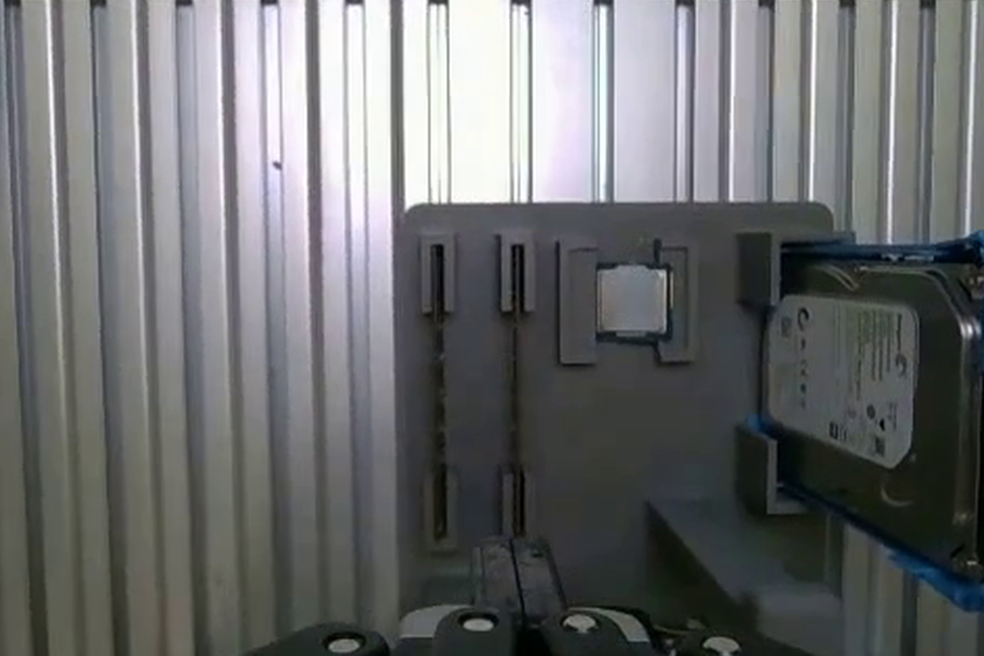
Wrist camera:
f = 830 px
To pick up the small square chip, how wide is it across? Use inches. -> 1.3 inches
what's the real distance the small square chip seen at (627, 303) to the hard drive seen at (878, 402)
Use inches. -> 4.7 inches
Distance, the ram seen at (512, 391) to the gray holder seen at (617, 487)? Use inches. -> 2.7 inches
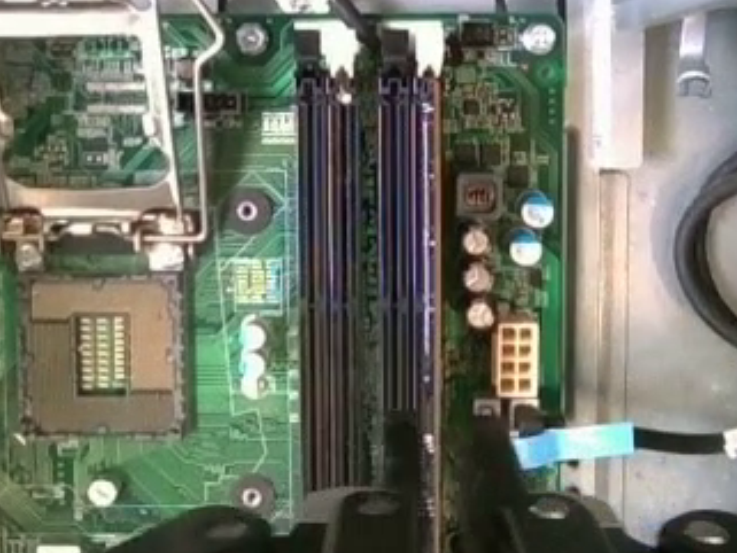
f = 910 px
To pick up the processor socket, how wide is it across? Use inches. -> 1.6 inches
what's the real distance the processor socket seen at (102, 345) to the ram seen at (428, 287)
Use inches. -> 3.4 inches
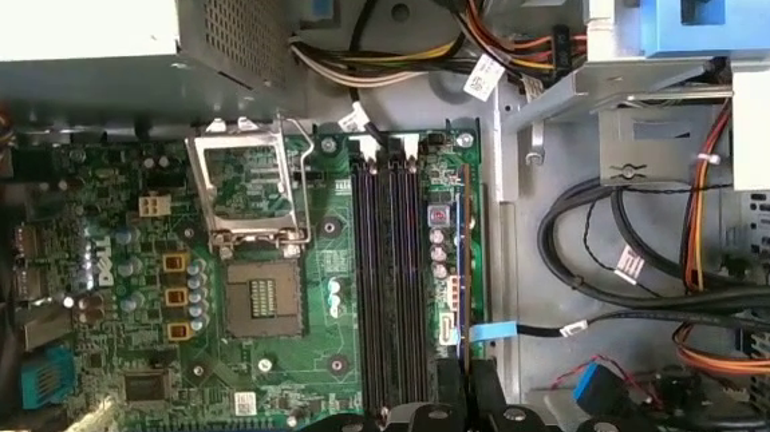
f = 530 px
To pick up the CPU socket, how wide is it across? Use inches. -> 1.5 inches
